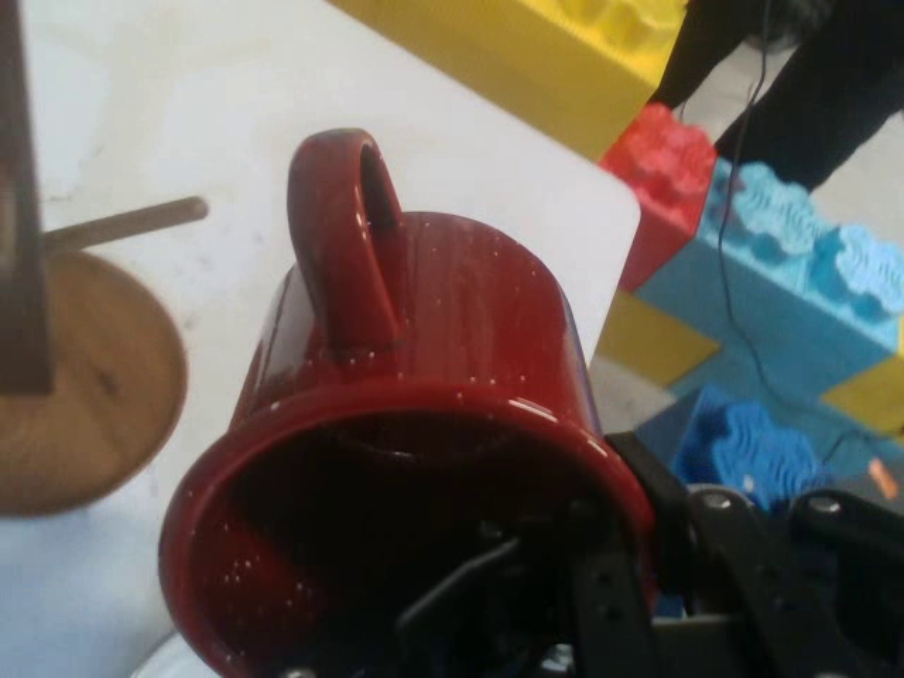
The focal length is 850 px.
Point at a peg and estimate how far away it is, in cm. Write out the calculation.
Position in the image: (127, 222)
Opposite edges: (45, 245), (207, 204)
Apparent size = √((207 - 45)² + (245 - 204)²) = 167 px
Physical size ≈ 6.2 cm
Distance = focal length × physical size / apparent size = 850 × 6.2 / 167 = 31.6 cm
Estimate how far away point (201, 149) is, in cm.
54.0
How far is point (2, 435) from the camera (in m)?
0.412
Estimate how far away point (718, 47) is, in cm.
107.5
